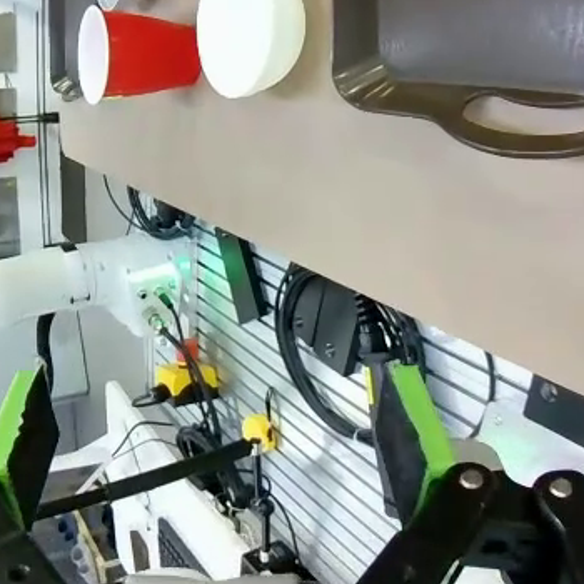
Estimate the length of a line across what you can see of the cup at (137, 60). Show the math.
Physical size ≈ 7.9 cm
Edge pixels: (130, 14), (143, 93)
Size in the image = sqrt((143 - 130)^2 + (93 - 14)^2) = 80 px
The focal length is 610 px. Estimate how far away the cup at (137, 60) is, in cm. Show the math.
Distance = focal length * physical size / size in the image = 610 * 7.9 / 80 = 60.2 cm
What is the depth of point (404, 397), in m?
0.115
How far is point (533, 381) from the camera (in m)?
0.436
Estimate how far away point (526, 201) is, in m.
0.291
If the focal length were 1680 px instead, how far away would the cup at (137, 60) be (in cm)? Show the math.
Distance = focal length * physical size / size in the image = 1680 * 7.9 / 80 = 165.9 cm
